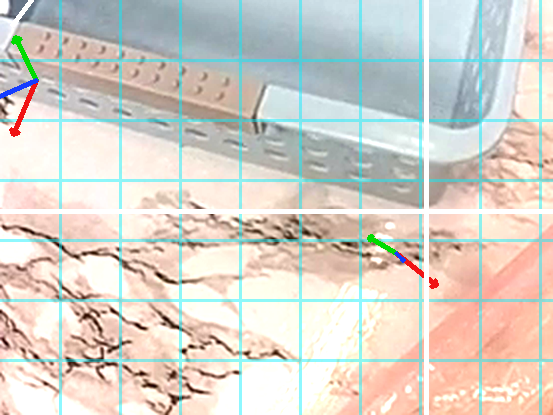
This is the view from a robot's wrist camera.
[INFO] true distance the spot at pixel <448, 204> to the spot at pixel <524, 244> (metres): 0.033
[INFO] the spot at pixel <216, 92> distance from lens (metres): 0.182
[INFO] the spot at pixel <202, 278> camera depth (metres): 0.252
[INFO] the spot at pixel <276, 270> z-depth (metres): 0.251
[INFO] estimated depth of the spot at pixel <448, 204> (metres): 0.255
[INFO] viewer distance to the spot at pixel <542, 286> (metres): 0.242
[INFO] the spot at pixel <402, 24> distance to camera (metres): 0.277
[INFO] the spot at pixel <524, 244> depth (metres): 0.248
